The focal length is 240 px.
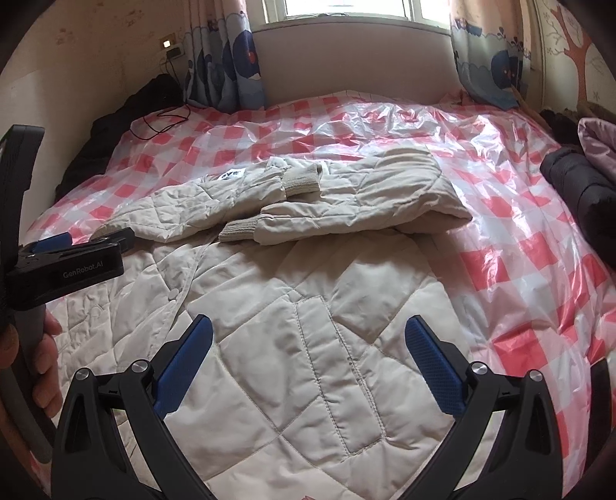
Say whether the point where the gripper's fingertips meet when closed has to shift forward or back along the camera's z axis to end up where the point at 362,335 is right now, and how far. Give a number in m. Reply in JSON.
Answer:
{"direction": "forward", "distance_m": 0.054}

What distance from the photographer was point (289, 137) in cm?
58.7

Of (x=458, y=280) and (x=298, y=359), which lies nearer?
(x=298, y=359)

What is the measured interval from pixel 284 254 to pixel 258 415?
17.5 cm

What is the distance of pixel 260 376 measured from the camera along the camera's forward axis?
16.2 centimetres

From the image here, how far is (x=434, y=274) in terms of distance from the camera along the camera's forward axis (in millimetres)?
230

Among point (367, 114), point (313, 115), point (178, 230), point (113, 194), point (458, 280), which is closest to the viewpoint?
point (458, 280)

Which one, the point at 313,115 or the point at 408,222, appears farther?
the point at 313,115

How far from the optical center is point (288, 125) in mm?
636

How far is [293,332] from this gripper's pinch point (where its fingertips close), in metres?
0.071

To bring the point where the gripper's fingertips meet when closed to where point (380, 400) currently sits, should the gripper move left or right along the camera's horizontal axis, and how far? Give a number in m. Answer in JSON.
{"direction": "right", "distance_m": 0.051}

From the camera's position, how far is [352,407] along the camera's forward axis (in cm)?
13.7

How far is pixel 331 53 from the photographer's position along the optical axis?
723mm

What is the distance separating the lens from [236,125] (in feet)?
2.141

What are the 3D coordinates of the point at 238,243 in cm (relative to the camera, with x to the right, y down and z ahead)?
(-8.5, -0.9, 29.4)

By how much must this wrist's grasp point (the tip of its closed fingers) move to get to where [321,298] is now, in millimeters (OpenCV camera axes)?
(13, 8, 92)

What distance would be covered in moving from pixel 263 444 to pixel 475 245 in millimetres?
304

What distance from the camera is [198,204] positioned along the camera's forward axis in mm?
371

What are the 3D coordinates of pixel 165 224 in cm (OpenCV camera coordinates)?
(-22.6, -4.2, 33.3)

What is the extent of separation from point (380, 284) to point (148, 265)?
299 mm

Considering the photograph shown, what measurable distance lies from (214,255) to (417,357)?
25.2 centimetres

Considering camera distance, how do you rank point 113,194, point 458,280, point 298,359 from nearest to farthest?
1. point 298,359
2. point 458,280
3. point 113,194

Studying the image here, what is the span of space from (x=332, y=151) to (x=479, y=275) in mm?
434

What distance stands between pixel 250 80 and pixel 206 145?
37.8 cm

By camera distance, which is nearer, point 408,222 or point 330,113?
point 408,222

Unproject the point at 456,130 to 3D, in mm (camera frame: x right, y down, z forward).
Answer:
(435, -349, 522)

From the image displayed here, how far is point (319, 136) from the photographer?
22.49 inches
